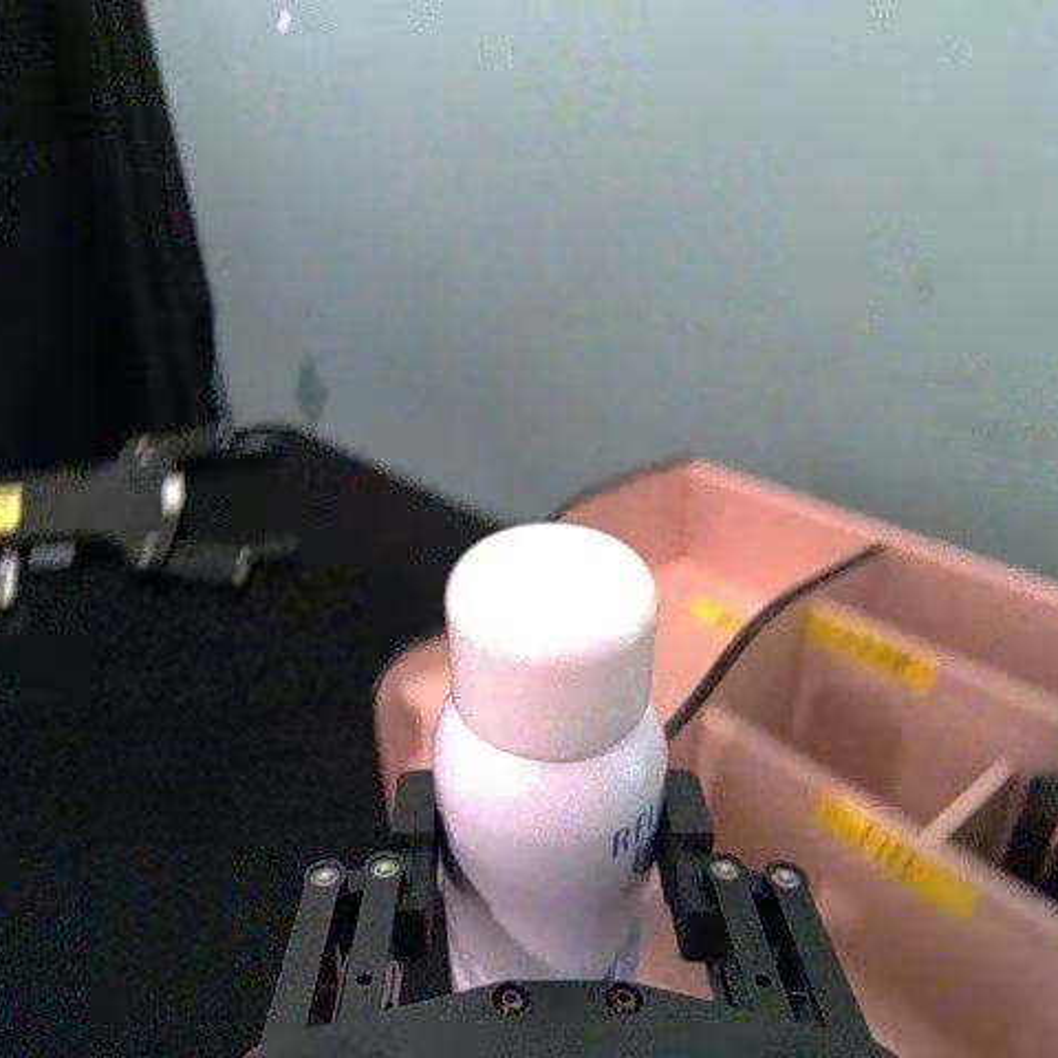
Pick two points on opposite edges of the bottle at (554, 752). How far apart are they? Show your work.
Physical span ~ 3.7 cm
Endpoints: (436, 760), (664, 745)
Span in pixels = sqrt((664 - 436)**2 + (760 - 745)**2) = 228 px
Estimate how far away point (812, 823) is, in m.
0.27
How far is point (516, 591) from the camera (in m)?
0.13
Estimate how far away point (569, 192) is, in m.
0.54
